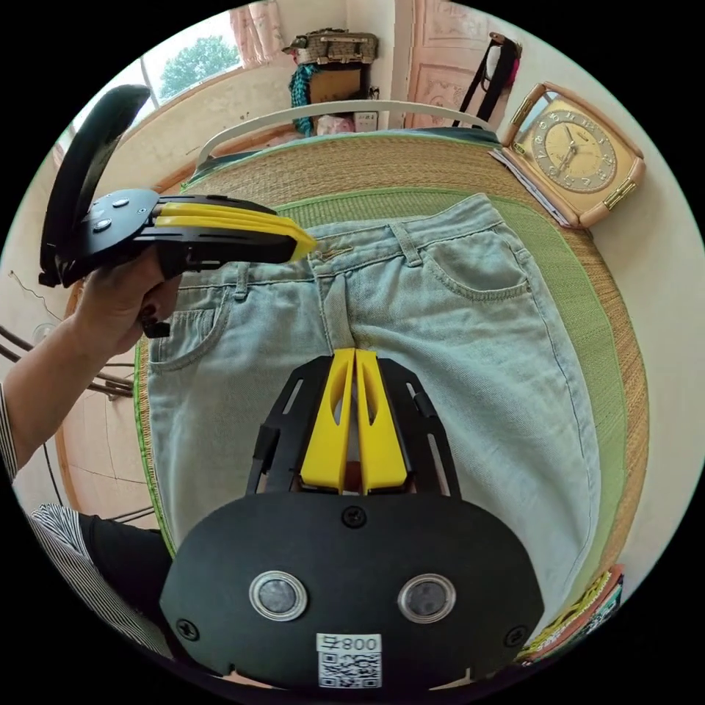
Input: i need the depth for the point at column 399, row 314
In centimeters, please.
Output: About 15.8 centimeters
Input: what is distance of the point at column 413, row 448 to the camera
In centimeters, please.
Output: About 6.7 centimeters
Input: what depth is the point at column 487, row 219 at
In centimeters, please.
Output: About 16.6 centimeters
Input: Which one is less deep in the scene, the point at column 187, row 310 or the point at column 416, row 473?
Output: The point at column 416, row 473
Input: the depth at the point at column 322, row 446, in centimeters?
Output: About 6.8 centimeters
